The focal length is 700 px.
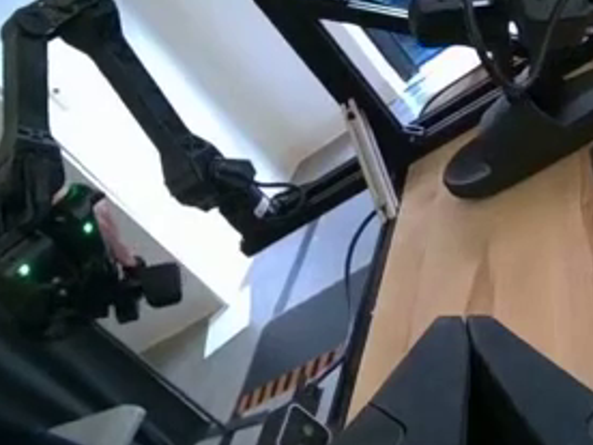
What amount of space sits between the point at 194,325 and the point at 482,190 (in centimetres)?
283.8

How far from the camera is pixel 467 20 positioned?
0.533 meters

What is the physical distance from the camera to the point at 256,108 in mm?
3580

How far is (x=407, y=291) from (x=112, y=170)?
2.600 meters

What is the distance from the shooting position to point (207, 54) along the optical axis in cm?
348.7

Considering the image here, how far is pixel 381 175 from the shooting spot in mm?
788

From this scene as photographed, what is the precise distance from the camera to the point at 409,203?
757mm

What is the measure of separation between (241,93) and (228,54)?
19.8 cm

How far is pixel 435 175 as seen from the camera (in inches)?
30.12

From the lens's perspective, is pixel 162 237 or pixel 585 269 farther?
pixel 162 237

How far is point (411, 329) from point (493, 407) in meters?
0.498

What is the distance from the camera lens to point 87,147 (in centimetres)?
302.6

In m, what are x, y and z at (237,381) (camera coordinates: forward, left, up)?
(2.582, 0.204, -0.576)

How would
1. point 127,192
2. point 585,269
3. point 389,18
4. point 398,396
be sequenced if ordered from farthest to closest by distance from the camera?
point 127,192, point 389,18, point 585,269, point 398,396

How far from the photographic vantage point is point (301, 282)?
2.884m

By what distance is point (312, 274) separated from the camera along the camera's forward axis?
2.856m

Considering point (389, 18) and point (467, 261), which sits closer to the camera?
point (467, 261)

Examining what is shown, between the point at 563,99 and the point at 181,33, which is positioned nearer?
the point at 563,99

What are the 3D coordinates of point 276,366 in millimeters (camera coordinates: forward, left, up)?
(2444, 62, -498)

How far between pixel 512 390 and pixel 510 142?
22.25 inches

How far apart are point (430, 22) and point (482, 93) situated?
0.847 feet

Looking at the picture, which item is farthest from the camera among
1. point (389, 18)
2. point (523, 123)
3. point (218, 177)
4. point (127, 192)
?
point (127, 192)

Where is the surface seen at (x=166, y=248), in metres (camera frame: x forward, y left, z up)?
(3.152, 0.551, -0.112)
